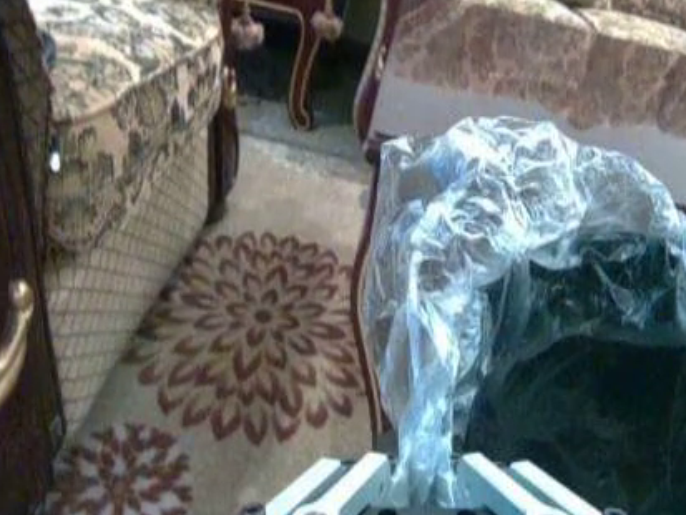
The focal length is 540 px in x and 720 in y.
> What depth would a depth sensor at the camera report for point (x=268, y=165)?
1761 mm.
> Quick one: depth of point (x=140, y=372)?
1061 mm.
> Find how much deeper point (x=510, y=39) is than point (x=4, y=10) in this image.
552 mm.
